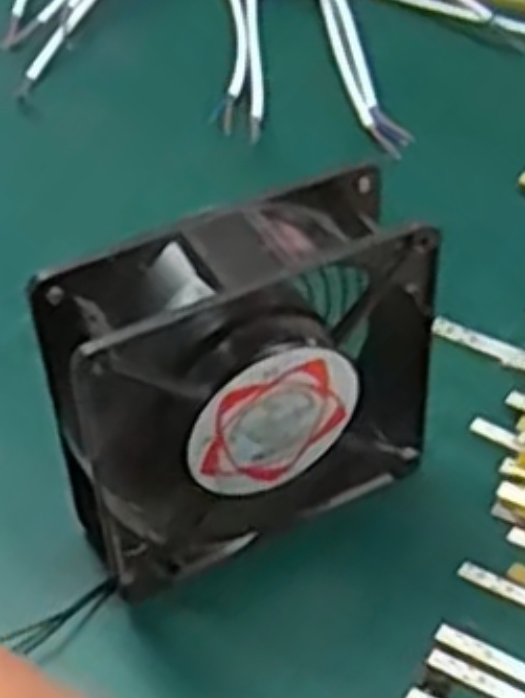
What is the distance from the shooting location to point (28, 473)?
47.0 centimetres

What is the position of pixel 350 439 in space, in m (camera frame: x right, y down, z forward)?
(0.031, 0.032, 0.436)

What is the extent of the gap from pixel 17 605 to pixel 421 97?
13.23 inches

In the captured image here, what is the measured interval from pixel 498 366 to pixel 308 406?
112mm

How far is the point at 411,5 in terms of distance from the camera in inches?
27.19

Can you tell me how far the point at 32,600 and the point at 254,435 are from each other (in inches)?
3.92

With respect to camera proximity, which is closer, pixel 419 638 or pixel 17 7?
pixel 419 638

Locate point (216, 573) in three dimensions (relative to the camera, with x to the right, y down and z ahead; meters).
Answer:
(-0.016, 0.077, 0.432)

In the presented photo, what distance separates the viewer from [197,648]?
1.362 ft

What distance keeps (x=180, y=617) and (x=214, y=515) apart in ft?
0.124

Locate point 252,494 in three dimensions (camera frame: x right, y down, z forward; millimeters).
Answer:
(-3, 48, 419)

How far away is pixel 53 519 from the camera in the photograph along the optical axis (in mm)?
451

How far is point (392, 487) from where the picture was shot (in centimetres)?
45.5

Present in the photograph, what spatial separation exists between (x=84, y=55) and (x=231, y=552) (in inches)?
12.93

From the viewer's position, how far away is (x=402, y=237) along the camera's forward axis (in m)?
0.377

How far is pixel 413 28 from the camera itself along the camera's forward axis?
0.674 meters

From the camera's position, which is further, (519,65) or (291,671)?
(519,65)

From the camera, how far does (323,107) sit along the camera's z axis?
2.041 ft

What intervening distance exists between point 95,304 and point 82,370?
32 mm

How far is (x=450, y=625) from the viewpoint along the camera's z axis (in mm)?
410
